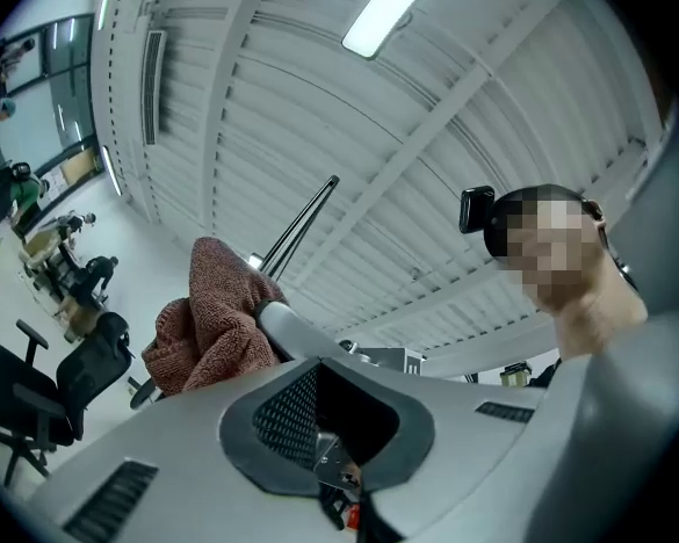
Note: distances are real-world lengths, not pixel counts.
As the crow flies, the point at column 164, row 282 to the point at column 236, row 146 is two hundred ninety-five centimetres.
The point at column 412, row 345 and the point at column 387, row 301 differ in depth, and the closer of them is the point at column 387, row 301.
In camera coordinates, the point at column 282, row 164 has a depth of one hundred forty-three centimetres.
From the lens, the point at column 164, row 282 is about two hundred forty-two centimetres away.
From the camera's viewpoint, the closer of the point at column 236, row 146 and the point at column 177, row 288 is the point at column 236, row 146.
